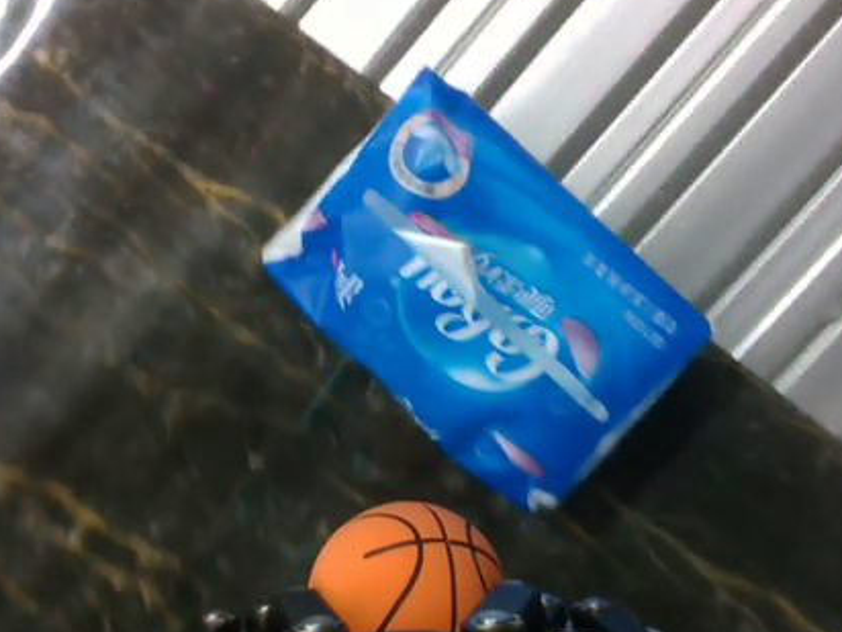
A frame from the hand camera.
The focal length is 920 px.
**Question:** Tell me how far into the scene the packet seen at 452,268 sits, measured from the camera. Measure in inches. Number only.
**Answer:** 12.2

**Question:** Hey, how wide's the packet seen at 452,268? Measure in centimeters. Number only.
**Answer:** 9.5

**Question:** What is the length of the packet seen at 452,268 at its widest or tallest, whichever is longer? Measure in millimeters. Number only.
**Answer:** 137

